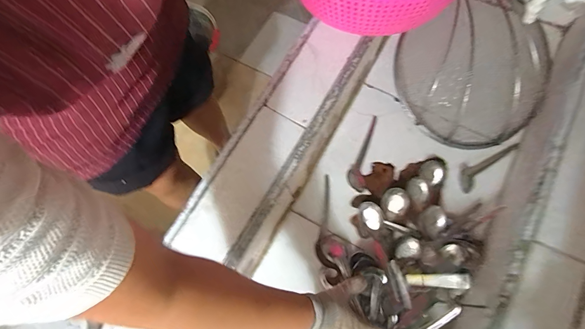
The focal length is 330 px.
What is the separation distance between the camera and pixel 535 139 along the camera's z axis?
605 mm

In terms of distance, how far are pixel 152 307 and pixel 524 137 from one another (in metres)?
0.675

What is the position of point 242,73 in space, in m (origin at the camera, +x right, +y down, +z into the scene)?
(-0.207, -0.377, 1.342)

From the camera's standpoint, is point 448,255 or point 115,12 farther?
point 448,255

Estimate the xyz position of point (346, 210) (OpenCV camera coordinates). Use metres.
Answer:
(0.096, 0.083, 0.580)

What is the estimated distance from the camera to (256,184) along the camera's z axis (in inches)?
19.87

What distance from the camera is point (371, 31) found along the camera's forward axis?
52.5 centimetres

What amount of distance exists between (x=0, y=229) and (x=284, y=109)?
0.409 metres

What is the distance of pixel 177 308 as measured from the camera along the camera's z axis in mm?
279

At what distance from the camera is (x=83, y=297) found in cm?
20.7

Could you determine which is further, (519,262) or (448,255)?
(448,255)

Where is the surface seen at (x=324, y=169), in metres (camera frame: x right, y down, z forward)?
(0.061, 0.010, 0.609)

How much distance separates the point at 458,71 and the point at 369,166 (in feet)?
0.712

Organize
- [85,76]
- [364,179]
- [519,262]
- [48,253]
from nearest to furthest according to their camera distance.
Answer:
[48,253]
[85,76]
[519,262]
[364,179]

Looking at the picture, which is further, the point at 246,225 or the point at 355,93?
the point at 355,93

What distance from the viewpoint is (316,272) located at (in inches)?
21.48

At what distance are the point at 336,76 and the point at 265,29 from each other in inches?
37.78

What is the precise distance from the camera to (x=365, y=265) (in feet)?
1.737

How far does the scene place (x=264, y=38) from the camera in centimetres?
137.6

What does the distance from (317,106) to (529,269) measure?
0.366 m

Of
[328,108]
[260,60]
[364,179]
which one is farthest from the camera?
[260,60]

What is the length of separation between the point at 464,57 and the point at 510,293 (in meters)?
0.364

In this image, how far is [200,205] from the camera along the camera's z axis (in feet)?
1.586
